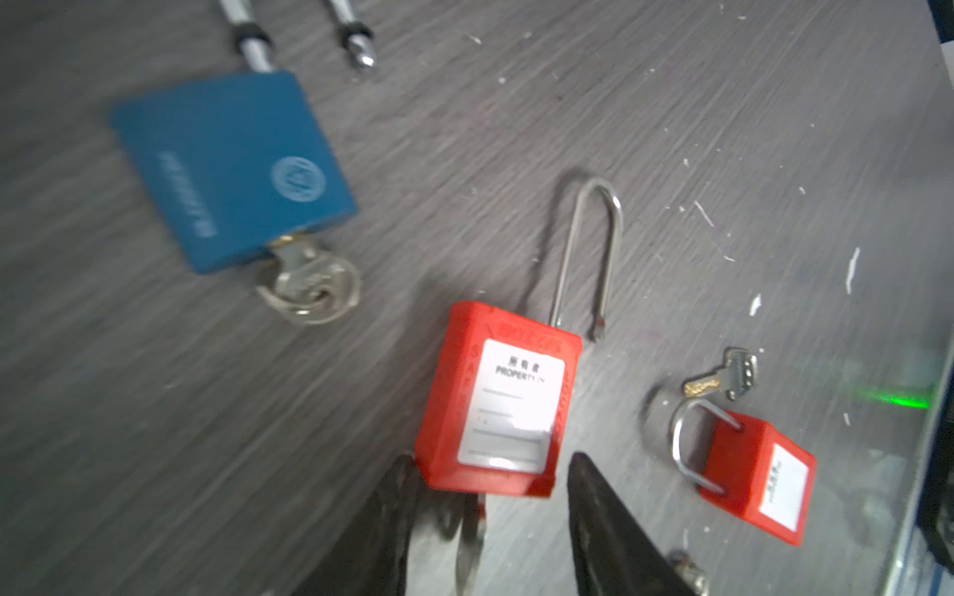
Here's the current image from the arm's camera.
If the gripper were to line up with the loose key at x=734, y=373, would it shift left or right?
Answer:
right
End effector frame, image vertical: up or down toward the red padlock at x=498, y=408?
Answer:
up
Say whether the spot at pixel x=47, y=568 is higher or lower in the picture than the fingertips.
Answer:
lower
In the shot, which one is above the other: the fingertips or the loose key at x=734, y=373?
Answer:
the loose key at x=734, y=373
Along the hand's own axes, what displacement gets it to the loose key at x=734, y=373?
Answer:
right 5 inches, down 1 inch, forward 3 inches
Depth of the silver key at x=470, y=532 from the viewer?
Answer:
4 inches
